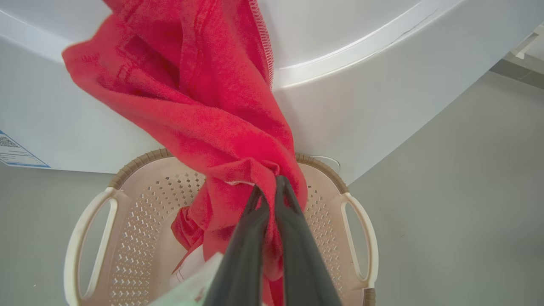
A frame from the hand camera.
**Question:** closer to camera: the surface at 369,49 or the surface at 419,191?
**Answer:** The surface at 369,49 sits closer.

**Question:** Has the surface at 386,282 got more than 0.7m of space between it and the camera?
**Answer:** nope

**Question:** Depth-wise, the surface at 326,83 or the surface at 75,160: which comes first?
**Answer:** The surface at 326,83, I think.

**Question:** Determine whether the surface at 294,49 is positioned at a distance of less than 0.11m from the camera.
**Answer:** nope

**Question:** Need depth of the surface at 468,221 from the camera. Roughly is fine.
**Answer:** Its depth is about 0.46m.

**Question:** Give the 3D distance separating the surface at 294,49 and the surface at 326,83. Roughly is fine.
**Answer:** Approximately 0.04m.

